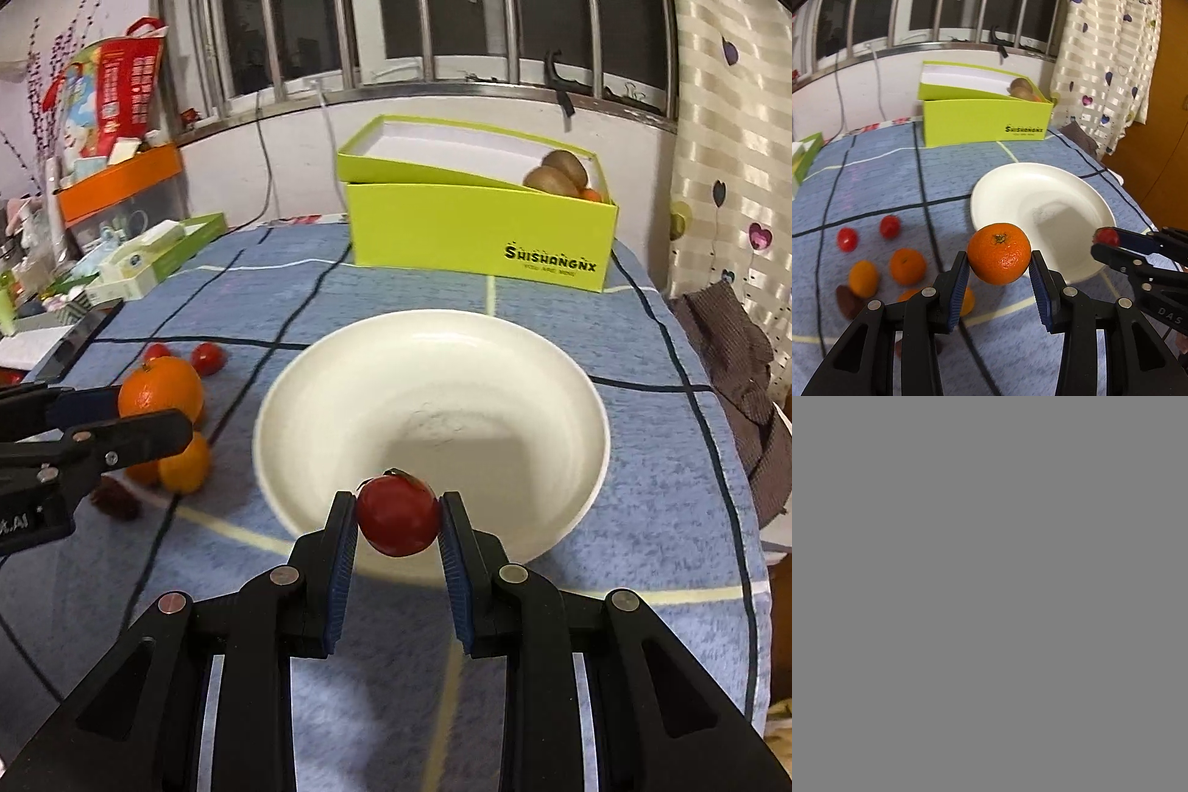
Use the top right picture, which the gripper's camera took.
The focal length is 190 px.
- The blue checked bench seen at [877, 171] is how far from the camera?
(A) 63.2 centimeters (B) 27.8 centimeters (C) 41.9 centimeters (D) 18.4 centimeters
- B
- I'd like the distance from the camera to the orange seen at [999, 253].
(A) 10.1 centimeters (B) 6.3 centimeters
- A
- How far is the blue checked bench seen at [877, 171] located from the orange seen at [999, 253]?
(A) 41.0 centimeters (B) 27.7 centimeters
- B
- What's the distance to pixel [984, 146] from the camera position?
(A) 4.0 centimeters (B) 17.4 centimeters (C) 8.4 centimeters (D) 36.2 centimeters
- D
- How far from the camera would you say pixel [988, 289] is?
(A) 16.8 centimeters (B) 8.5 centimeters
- A
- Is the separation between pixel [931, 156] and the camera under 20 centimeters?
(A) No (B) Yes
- A
